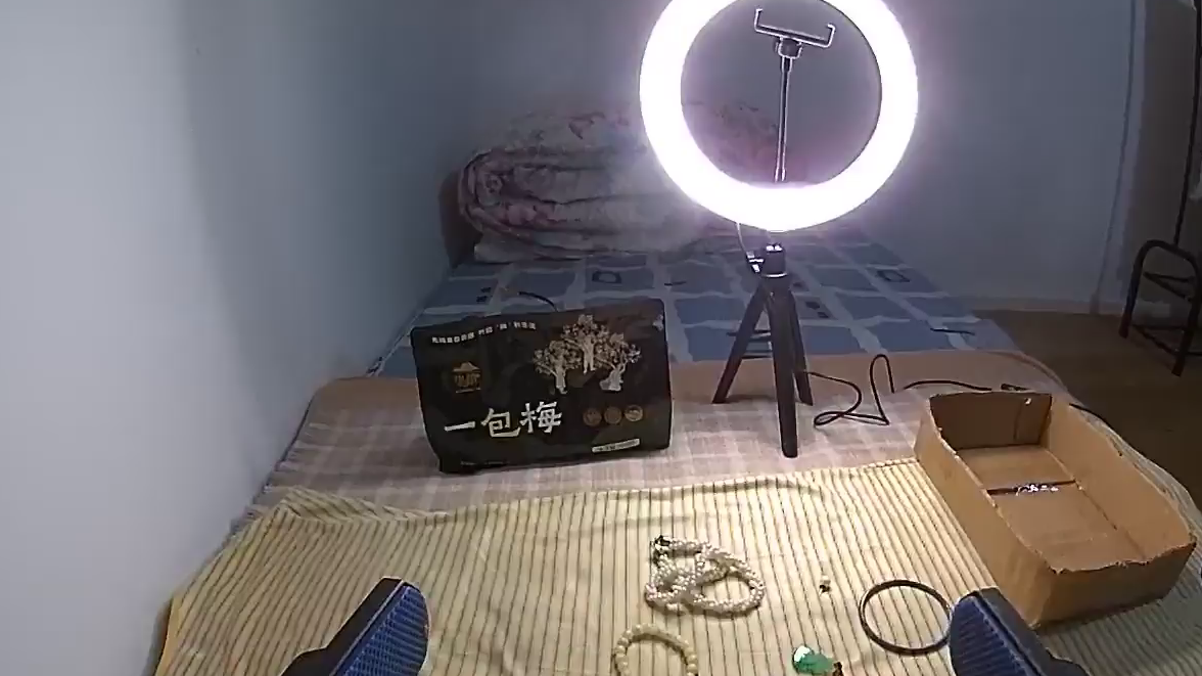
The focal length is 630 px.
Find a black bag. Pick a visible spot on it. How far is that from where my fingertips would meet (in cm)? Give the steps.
Where the fingertips would meet: at (681, 574), depth ≈ 13.1 cm
Black bag: at (546, 389), depth ≈ 57.8 cm
Ahead = object depth − fingertip depth = 57.8 − 13.1 = 44.7 cm
Right of the fingertips ≈ -12.6 cm
Down from the fingertips ≈ -5.4 cm
Distance = √(ahead² + right² + down²) = √(44.7² + (-12.6)² + (-5.4)²) = 46.8 cm
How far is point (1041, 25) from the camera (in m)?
1.560
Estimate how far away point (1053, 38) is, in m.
1.582
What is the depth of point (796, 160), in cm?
55.1
